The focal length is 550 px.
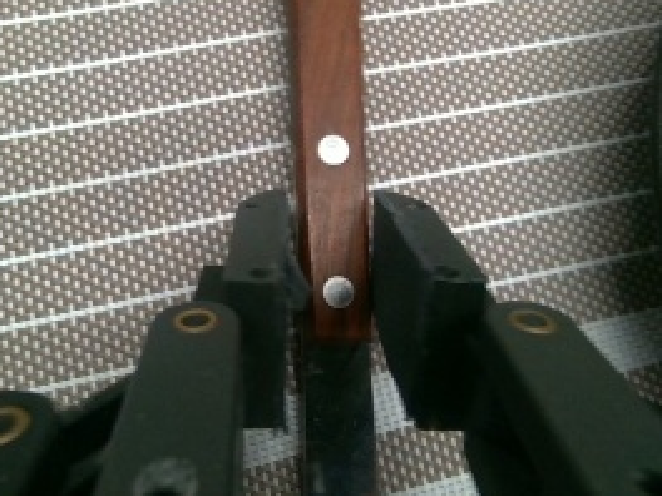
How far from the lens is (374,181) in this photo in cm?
11.8

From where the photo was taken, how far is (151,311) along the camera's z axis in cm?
10.5

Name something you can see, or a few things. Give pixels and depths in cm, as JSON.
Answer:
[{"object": "blade", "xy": [334, 429], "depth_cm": 9.1}, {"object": "brown wooden handle", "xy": [332, 118], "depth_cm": 9.8}, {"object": "striped placemat", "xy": [53, 181], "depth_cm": 10.5}]

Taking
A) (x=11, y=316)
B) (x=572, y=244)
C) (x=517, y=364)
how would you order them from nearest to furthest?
1. (x=517, y=364)
2. (x=11, y=316)
3. (x=572, y=244)

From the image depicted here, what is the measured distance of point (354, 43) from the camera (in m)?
0.100

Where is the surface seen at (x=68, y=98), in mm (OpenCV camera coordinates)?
(-55, -32, 109)

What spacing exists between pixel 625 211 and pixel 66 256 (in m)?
0.120

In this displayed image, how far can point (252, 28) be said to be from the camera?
0.118 metres

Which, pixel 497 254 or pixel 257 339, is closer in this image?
pixel 257 339

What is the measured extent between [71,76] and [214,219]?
0.044 metres

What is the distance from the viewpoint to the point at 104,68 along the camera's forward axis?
0.111 metres

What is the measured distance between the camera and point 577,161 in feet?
0.415

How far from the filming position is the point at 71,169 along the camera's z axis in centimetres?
10.6

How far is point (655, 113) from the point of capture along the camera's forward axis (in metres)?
0.103

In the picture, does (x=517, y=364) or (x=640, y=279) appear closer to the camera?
(x=517, y=364)

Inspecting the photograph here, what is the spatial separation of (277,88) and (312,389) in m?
0.064

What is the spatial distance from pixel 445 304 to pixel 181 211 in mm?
59

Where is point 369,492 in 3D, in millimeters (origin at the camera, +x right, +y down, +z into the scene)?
(6, 40, 91)
